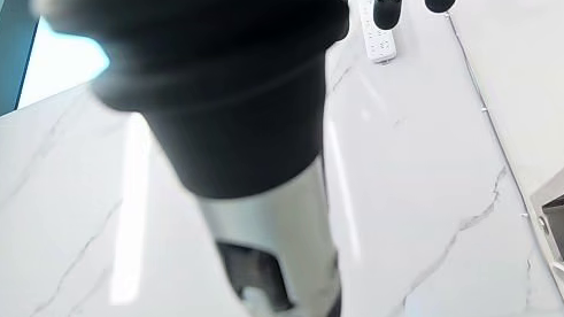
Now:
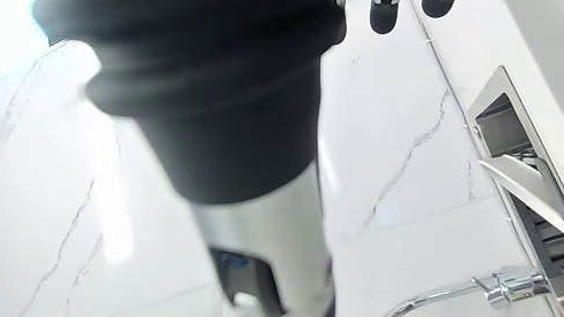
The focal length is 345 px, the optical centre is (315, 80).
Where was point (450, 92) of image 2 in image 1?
[508, 171]
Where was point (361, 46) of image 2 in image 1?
[405, 108]
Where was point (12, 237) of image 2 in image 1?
[21, 257]
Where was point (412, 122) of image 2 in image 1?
[460, 201]
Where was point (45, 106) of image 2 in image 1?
[86, 128]
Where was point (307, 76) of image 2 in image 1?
on the gripper
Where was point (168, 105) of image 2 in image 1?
on the gripper
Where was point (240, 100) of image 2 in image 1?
on the gripper
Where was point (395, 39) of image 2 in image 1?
[446, 104]
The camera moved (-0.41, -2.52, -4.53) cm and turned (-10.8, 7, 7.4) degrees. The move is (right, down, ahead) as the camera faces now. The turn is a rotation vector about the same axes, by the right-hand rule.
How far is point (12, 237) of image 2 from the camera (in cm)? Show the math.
Same point in image 1: (21, 257)
Lens distortion: small
With the camera's turn undone = (21, 257) rotated by (10.8, -7, -7.4) degrees = (-5, 235)
Parallax in x = -5 − 12 = -17 px
Pixels from centre = -5 − 315 = -320 px
Depth = (focal length × move right − pixels from centre × move ahead) ÷ parallax = (345 × (-0.41) − (-320) × (-4.53)) ÷ (-17) = (-141.45 − 1449.6) ÷ (-17) = -1591.05 ÷ (-17) = 93.6 cm
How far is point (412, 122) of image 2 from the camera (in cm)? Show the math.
Same point in image 1: (460, 201)
Lens distortion: small
With the camera's turn undone = (460, 201) rotated by (10.8, -7, -7.4) degrees = (417, 113)
Parallax in y = 113 − 122 = -9 px, too small to triangulate
Depth ≈ 77.8 cm
